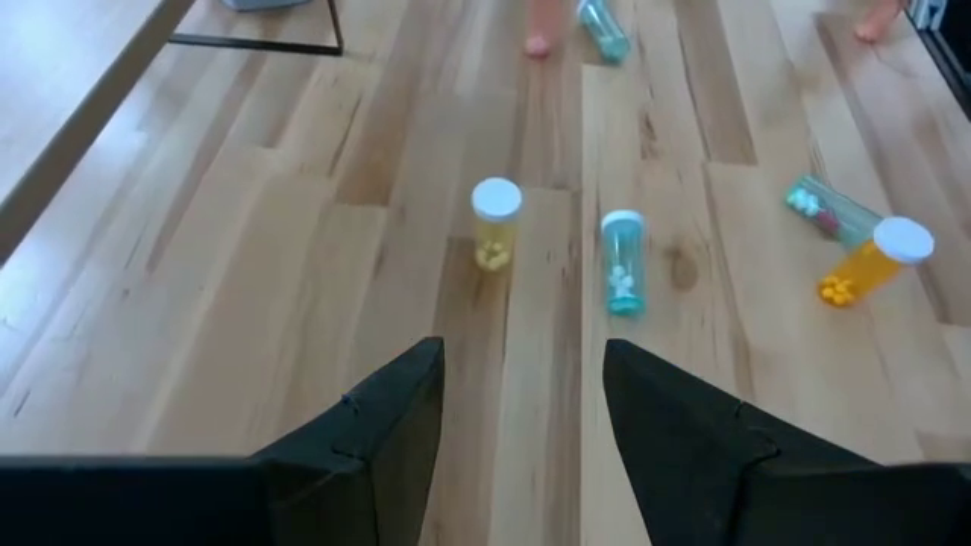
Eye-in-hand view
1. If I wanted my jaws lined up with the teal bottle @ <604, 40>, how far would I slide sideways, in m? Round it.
right: 0.09 metres
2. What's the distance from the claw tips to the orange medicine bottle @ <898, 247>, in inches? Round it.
around 10 inches
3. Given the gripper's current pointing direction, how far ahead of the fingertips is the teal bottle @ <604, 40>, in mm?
around 368 millimetres
